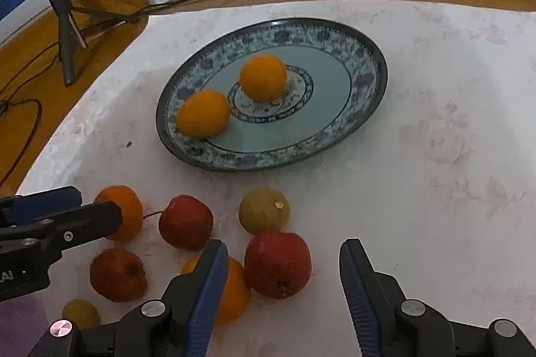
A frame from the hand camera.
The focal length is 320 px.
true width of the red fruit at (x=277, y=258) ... 30 millimeters
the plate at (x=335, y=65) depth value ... 244 millimeters
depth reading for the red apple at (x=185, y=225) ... 160 millimeters
